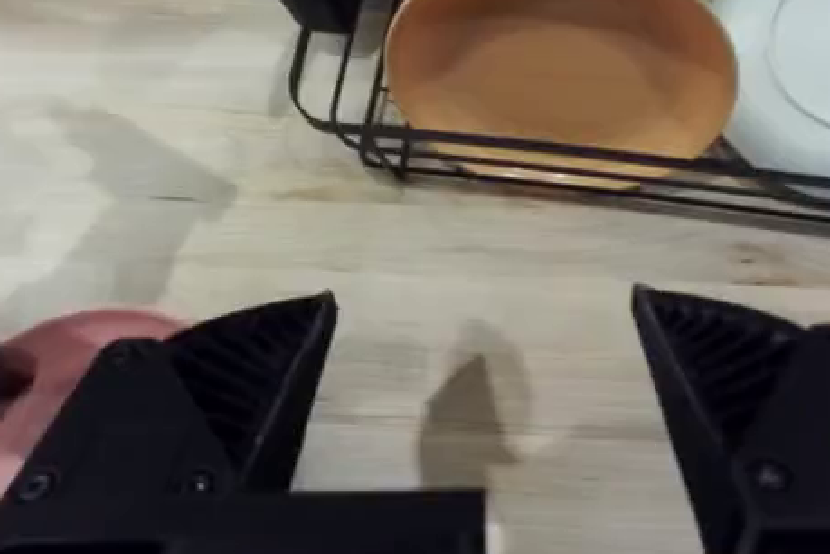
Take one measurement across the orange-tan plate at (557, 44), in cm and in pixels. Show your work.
Real span ≈ 16.2 cm
Edge pixels: (392, 22), (735, 62)
Span in pixels = √((735 − 392)² + (62 − 22)²) = 345 px
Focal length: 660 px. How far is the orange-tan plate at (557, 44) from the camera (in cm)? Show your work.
Depth = focal length × real span / span in pixels = 660 × 16.2 / 345 = 31.0 cm
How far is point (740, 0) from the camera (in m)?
0.399
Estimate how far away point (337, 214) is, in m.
0.428
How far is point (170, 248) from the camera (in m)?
0.428
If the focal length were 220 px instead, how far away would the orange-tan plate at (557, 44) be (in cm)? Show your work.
Depth = focal length × real span / span in pixels = 220 × 16.2 / 345 = 10.3 cm
